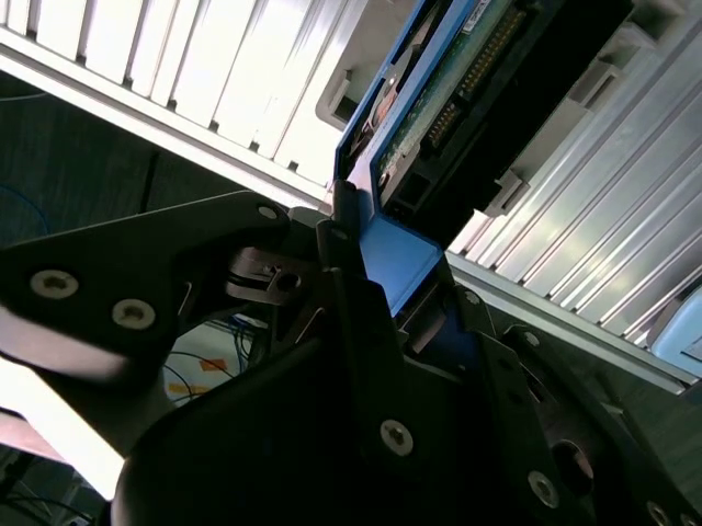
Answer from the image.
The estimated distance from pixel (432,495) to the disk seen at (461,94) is 92mm.
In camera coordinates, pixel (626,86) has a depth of 371mm.
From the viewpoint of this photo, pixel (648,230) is 443mm away.
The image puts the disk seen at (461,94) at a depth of 111mm.
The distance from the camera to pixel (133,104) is 385mm.
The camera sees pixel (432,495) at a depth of 66mm.
